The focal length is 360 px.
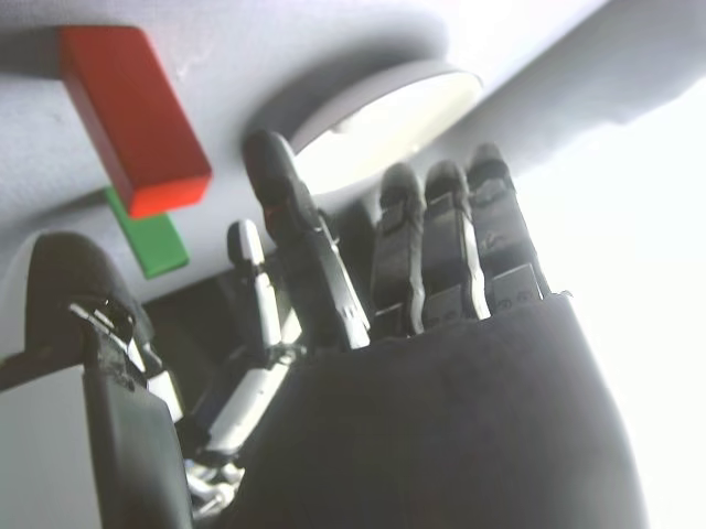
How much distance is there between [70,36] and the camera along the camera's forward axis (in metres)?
0.11

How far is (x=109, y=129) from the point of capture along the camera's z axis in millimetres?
116
